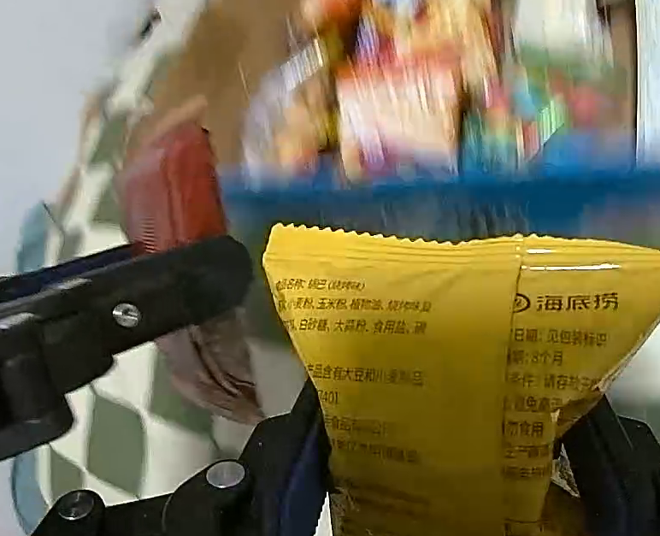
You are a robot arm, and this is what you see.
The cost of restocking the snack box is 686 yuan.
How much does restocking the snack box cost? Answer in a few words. 686 yuan
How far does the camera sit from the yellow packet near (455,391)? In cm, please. 8.4 cm
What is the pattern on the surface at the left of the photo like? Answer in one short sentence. It has a green and white checked pattern.
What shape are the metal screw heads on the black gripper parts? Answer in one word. Round
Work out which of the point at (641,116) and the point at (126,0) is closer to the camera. The point at (641,116)
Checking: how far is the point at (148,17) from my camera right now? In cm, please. 126.1 cm
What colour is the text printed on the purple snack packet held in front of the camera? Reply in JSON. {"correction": "The packet is yellow, not purple", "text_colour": "dark"}
